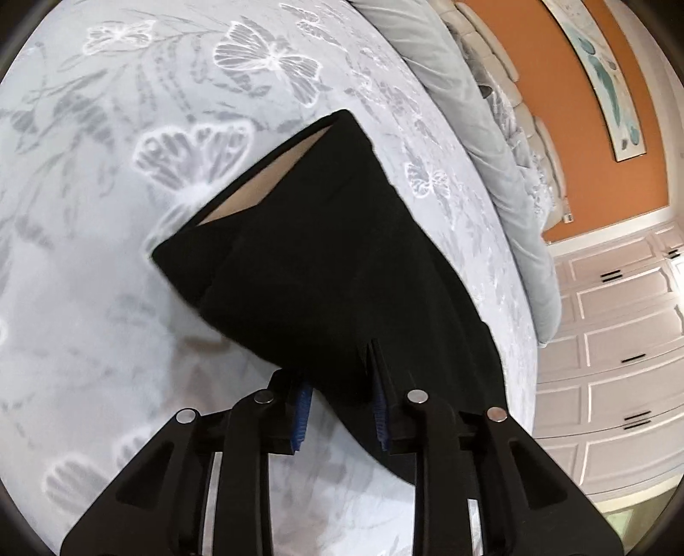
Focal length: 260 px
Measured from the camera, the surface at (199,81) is 13 cm away.
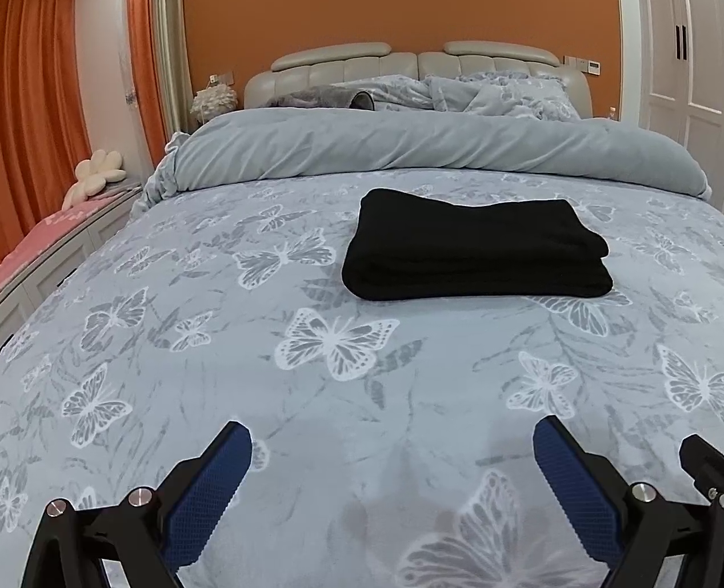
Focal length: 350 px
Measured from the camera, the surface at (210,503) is 8 cm away.
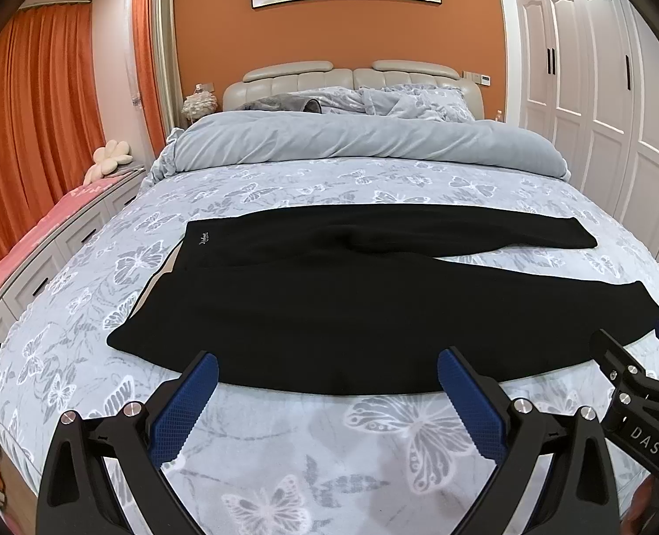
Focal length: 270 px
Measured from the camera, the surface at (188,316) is 31 cm away.
